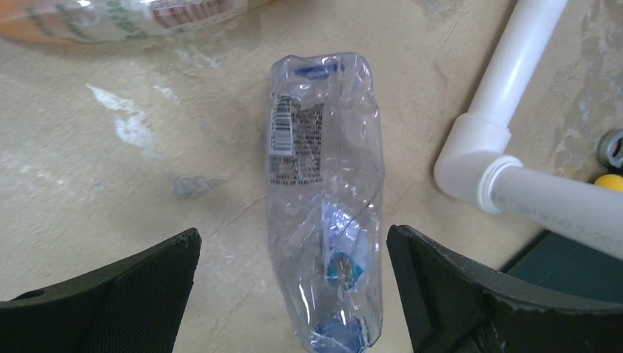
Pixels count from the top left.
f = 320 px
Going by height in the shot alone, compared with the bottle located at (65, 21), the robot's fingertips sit lower.
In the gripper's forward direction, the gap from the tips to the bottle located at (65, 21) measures 2cm.
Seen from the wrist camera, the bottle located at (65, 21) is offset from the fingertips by 7cm left.
